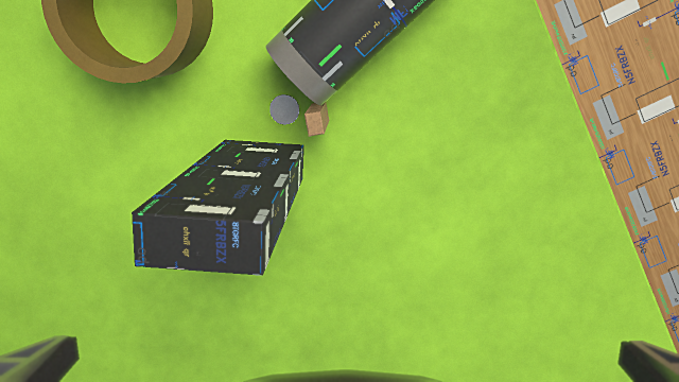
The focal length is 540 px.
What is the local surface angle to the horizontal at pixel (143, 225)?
0 degrees
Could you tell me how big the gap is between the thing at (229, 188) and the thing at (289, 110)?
0.014 m
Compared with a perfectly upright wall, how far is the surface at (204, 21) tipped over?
0 degrees
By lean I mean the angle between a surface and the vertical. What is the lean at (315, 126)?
89 degrees
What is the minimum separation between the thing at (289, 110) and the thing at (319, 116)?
0.010 m
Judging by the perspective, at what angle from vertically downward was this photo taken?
17 degrees
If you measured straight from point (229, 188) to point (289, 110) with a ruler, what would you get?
0.125 m
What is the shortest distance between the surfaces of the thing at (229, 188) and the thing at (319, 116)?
0.019 m
